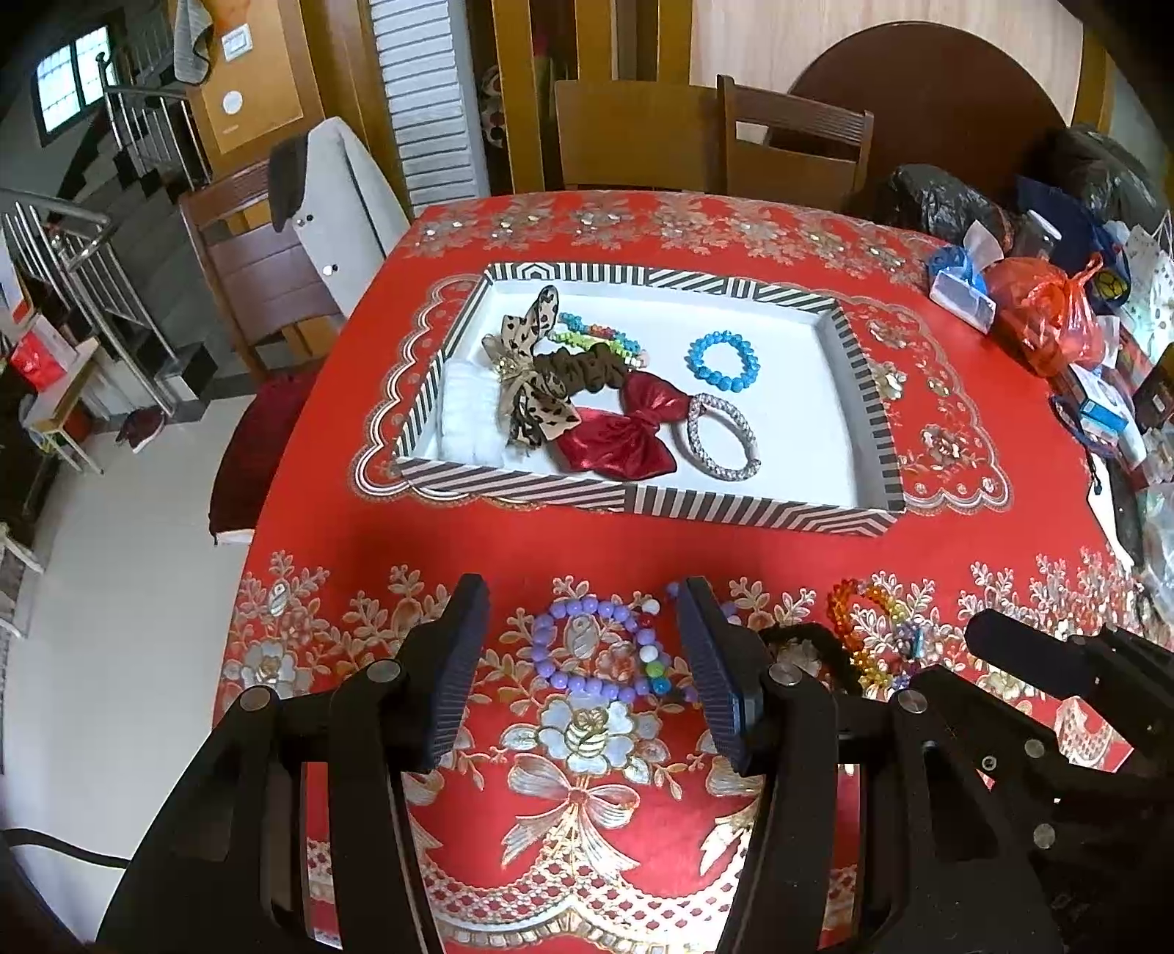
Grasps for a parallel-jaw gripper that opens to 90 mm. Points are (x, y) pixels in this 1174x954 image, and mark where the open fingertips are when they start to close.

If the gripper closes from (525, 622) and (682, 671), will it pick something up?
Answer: Yes

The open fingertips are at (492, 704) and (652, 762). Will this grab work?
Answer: No

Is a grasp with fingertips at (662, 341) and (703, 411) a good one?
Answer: No

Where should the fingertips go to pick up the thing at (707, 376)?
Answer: [[676, 352], [770, 380]]

